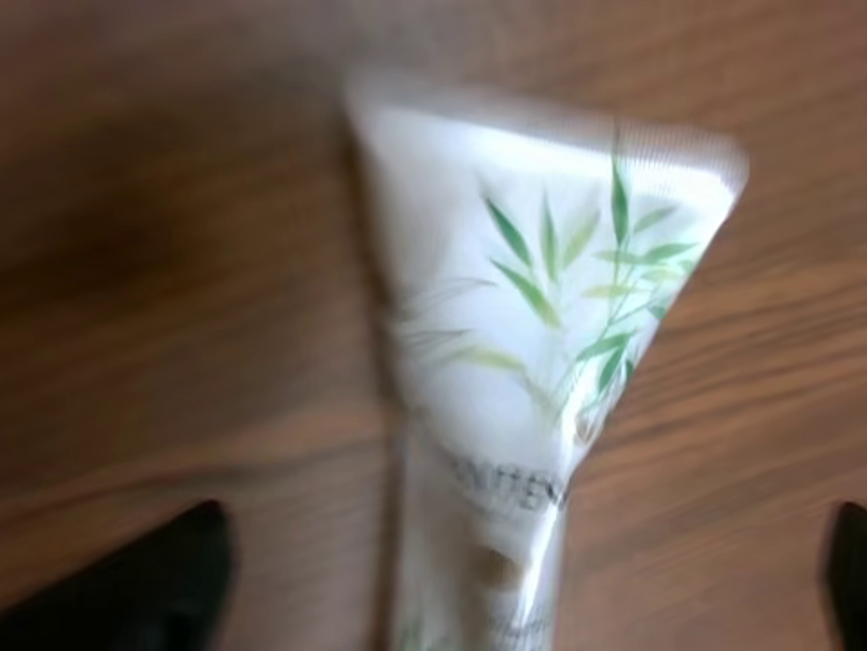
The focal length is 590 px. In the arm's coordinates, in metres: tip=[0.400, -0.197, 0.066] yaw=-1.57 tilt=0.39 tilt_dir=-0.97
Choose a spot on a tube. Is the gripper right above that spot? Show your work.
Tube: at (551, 208)
Spot straight below the gripper: (436, 397)
Error right in the picture: about 0.031 m
Error up in the picture: about 0.050 m
Picture right, in the arm's axes = (cos(yaw), sin(yaw)) = (cos(-1.57), sin(-1.57)) = (0.001, -1.000)
Picture up, in the arm's axes = (-sin(yaw), cos(yaw)) = (1.000, 0.001)
Move = error right * picture right + error up * picture up = 0.031 * (0.001, -1.000) + 0.050 * (1.000, 0.001) = (0.050, -0.031) m
Goal = tip + move = (0.400, -0.197) + (0.050, -0.031) = (0.450, -0.228) m
Length of the move = sqrt(0.050^2 + (-0.031)^2) = 0.059 m
Lined up (within 0.02 m)? 0.059 >= 0.02, so no
